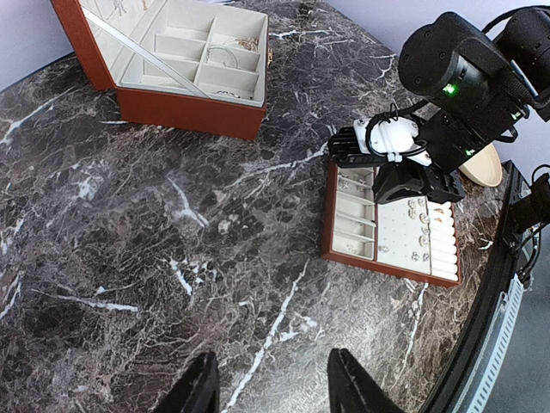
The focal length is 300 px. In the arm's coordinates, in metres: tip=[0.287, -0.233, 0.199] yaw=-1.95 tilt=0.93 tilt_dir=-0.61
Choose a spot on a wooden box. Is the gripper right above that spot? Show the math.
Wooden box: at (406, 237)
Spot straight below the gripper: (215, 353)
Gap right in the picture ≈ 0.225 m
Gap up in the picture ≈ 0.129 m
Picture right, in the arm's axes = (cos(yaw), sin(yaw)) = (cos(-1.95), sin(-1.95)) = (-0.370, -0.929)
Picture up, in the arm's axes = (-sin(yaw), cos(yaw)) = (0.929, -0.370)
Move = gap right × picture right + gap up × picture up = 0.225 × (-0.370, -0.929) + 0.129 × (0.929, -0.370) = (0.037, -0.257) m
Target = tip + move = (0.287, -0.233) + (0.037, -0.257) = (0.324, -0.490) m
Length of the move = √(0.037² + (-0.257)²) = 0.260 m
Lined up (within 0.02 m)? 0.260 ≥ 0.02, so no
